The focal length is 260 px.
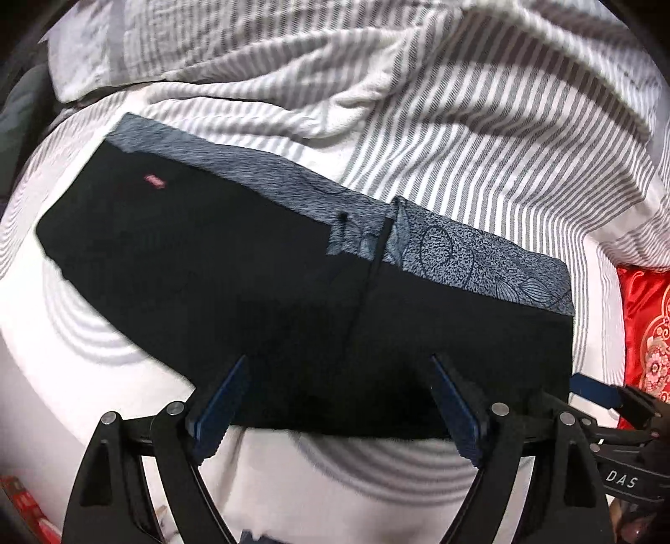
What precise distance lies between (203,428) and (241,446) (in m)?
0.142

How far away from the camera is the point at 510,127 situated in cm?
19.1

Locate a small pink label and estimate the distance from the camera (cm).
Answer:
[154, 180], 16.9 cm

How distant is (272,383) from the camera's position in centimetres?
15.8

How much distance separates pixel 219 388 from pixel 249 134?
25.5cm

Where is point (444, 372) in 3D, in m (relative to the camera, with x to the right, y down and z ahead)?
(0.043, 0.037, 0.093)

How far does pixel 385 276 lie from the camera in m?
0.179

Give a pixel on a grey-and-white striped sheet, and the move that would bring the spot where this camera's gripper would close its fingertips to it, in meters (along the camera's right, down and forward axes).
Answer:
[481, 125], offset (0.154, -0.202, 0.076)

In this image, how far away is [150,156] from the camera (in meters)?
0.171

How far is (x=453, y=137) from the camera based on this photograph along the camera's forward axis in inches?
8.91

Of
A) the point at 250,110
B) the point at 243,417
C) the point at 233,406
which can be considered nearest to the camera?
the point at 233,406

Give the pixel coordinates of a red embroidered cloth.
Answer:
(647, 327)

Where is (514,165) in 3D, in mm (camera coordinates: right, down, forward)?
(204, -135, 224)

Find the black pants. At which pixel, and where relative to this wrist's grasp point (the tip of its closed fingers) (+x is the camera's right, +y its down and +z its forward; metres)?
(259,293), offset (-0.055, -0.027, 0.044)

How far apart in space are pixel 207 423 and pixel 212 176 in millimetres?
190

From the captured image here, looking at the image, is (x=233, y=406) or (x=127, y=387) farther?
(x=127, y=387)

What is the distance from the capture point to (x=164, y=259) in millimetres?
163

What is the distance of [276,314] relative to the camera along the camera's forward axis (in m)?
0.172

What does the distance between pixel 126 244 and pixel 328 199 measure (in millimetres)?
176

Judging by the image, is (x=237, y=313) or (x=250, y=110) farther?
(x=250, y=110)

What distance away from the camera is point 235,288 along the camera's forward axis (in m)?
0.172

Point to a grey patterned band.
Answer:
[481,259]
